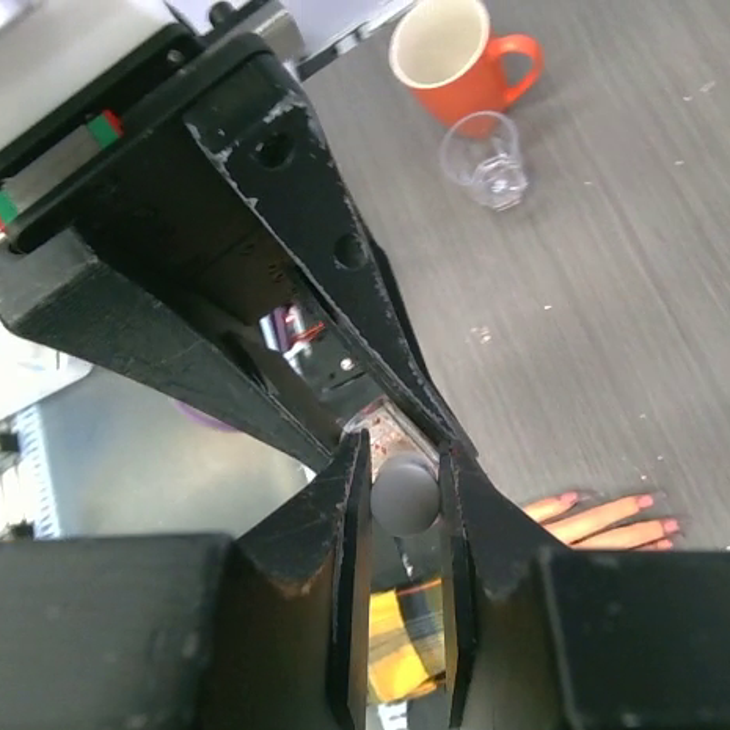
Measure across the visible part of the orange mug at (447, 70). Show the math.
Actual span: about 7.3 cm
Opposite edges: (418, 100), (488, 30)
Apparent span = sqrt((488 - 418)^2 + (100 - 30)^2) = 99 px
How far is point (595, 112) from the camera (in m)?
0.528
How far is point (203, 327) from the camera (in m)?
0.143
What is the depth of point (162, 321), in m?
0.129
